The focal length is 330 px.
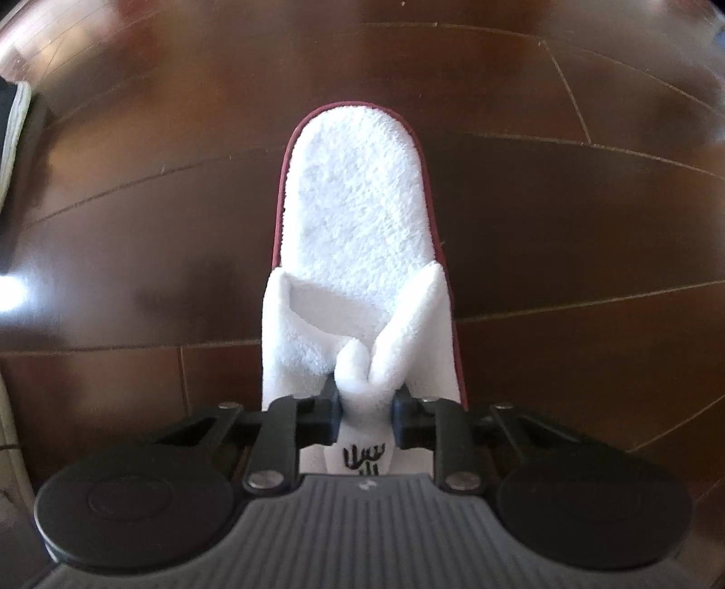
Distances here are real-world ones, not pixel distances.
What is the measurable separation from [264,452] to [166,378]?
13.0 cm

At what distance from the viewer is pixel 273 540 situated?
4.4 cm

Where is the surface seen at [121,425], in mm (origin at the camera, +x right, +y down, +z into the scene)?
(-148, 73, 165)

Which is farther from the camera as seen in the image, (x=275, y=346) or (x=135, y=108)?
(x=135, y=108)

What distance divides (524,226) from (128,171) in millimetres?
246

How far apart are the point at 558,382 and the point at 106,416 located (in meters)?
0.271

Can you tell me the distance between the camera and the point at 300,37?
17.5cm

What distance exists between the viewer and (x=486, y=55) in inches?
6.67

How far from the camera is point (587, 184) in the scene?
0.529 feet

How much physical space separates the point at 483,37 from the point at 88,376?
355 millimetres

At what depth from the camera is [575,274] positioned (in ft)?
0.522

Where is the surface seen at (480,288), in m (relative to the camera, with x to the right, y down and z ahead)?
(0.061, -0.010, 0.161)

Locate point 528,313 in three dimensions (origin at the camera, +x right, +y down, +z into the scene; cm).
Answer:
(8.8, 0.3, 16.0)

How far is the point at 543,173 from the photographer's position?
163mm

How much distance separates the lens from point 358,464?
0.392 ft

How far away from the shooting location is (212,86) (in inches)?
6.91

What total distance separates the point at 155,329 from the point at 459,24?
28.5cm

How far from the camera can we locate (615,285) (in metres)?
0.158

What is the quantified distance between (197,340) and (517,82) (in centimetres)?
25.0
